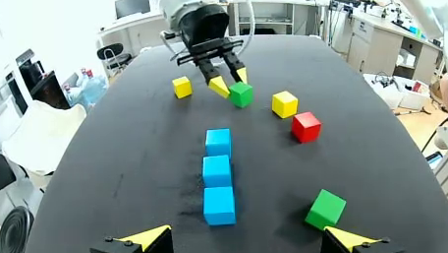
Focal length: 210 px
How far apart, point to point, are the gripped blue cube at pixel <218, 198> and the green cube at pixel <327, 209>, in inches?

approx 4.4 in

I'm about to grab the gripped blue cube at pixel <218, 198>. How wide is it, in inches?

I'd say 1.2 in.

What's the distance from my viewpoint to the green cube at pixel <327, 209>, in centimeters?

Somewhere near 19.4 cm.

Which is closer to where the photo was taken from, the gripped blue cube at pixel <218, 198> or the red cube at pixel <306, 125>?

The gripped blue cube, I think.

